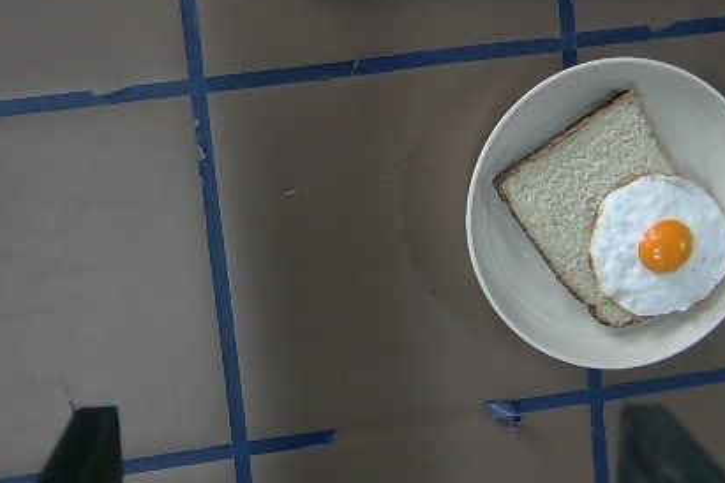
The bread at pixel (554, 187) left of the gripper? Answer: No
If the end effector travels 0.22 meters straight along where it's pointed, does it stop short of the bread at pixel (554, 187)? Answer: Yes
